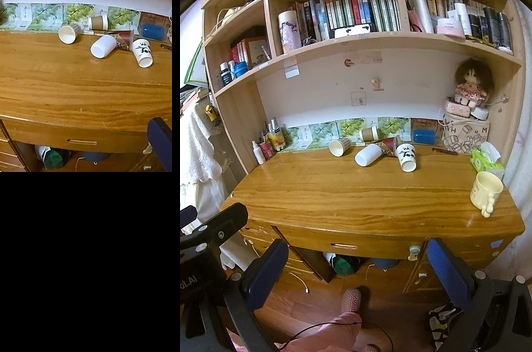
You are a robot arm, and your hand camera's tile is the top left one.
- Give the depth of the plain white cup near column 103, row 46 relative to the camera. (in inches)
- Roughly 23.1 inches
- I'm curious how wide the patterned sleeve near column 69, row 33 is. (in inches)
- Roughly 2.9 inches
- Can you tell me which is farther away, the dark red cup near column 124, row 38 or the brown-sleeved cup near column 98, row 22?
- The brown-sleeved cup
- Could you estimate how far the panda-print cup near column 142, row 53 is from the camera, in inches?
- Roughly 22.0 inches
